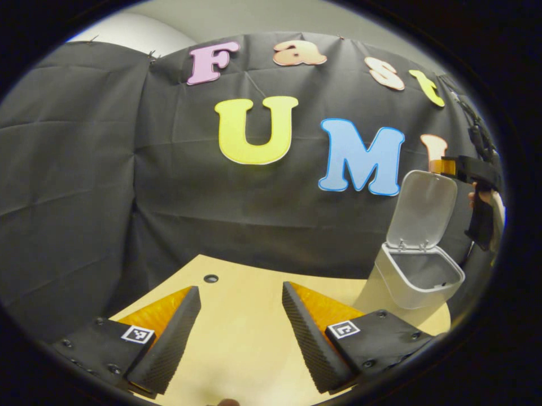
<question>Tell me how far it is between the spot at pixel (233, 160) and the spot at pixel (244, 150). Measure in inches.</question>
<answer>Roughly 2.8 inches</answer>
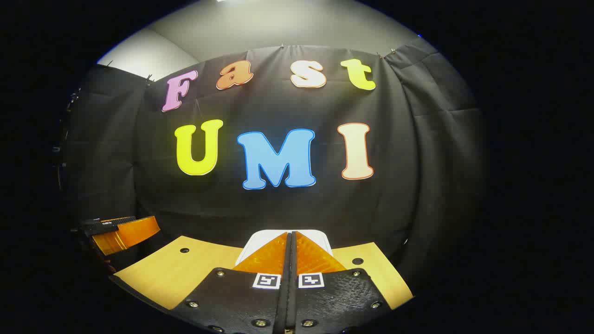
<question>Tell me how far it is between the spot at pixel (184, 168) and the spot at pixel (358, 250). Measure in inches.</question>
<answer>Roughly 39.2 inches</answer>
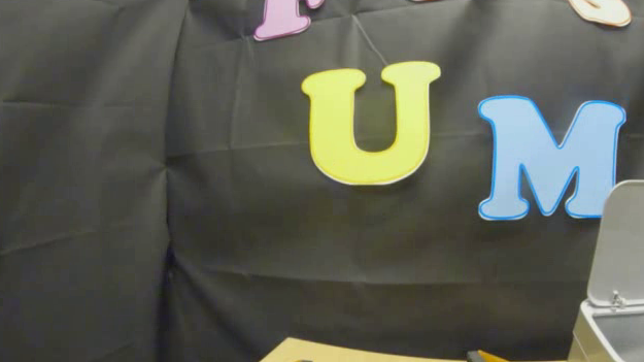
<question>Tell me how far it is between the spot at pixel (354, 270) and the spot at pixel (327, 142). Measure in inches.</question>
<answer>Roughly 15.0 inches</answer>
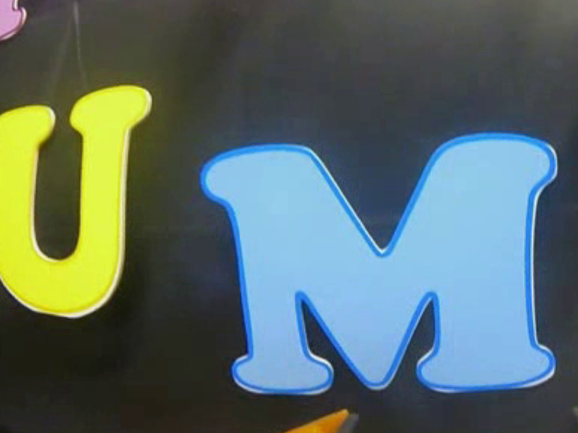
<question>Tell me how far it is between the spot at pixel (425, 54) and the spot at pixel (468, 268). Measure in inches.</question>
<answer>Roughly 9.5 inches</answer>
